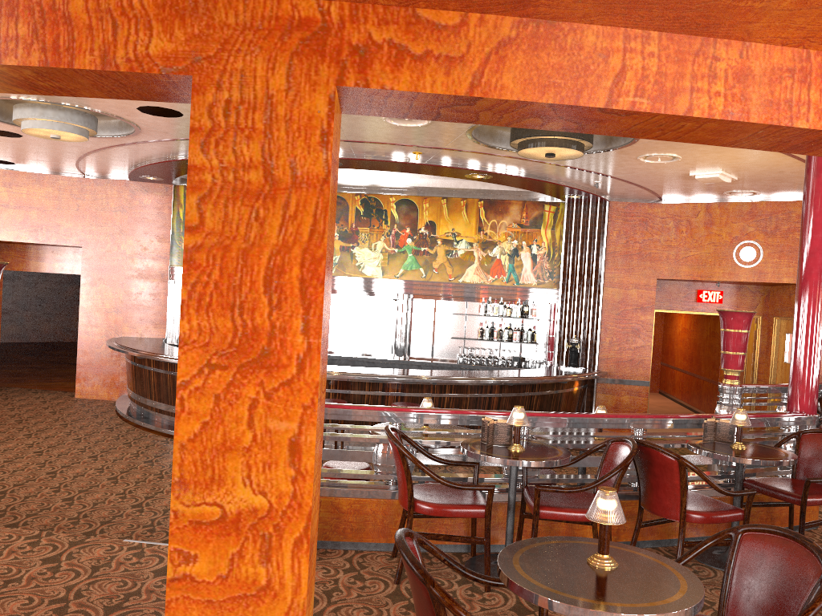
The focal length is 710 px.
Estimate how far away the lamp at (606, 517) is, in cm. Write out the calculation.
Endpoints: (604, 486), (607, 571)
True span ≈ 28.2 cm
Span in pixels = √((607 − 604)² + (571 − 486)²) = 85 px
Distance from the camera = focal length × true span ÷ span in pixels = 710 × 28.2 ÷ 85 = 235.6 cm
